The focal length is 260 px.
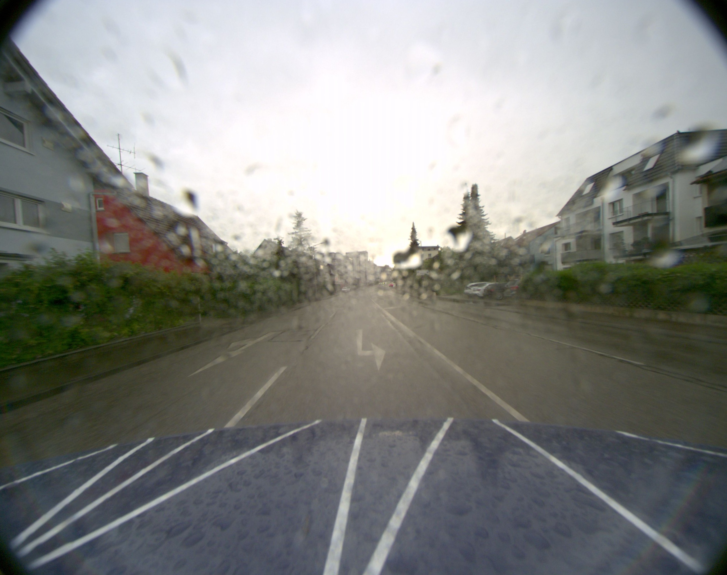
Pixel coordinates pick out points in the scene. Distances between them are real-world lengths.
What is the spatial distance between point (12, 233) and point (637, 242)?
3680 cm

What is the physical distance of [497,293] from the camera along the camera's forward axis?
21.3 m

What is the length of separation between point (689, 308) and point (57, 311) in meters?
17.1

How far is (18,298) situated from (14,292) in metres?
0.14

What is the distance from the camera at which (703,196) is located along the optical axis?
15459 millimetres

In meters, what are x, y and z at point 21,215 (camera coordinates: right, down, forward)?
(-12.29, -2.68, 9.13)

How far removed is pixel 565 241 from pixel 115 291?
38.0 metres

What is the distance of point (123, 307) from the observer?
7.29 metres

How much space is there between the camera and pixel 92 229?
11.4m

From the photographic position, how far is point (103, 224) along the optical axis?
16.3 meters

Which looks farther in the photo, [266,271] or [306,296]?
[306,296]

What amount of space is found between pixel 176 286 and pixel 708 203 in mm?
28529

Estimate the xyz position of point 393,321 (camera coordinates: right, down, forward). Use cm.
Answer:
(138, 151, 1242)

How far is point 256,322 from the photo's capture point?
43.6 ft

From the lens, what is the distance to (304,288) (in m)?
38.1

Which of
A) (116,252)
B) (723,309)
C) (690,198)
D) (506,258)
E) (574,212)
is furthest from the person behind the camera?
(506,258)

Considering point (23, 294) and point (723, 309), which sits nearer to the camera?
point (23, 294)

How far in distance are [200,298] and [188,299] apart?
59 centimetres

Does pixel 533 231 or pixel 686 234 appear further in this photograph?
pixel 533 231

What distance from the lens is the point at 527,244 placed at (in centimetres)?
3800

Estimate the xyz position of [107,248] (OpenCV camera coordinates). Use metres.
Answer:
(-16.47, -2.67, 16.34)

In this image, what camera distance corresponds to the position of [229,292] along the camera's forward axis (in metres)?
15.0

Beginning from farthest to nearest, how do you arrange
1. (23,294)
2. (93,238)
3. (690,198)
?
(690,198), (93,238), (23,294)
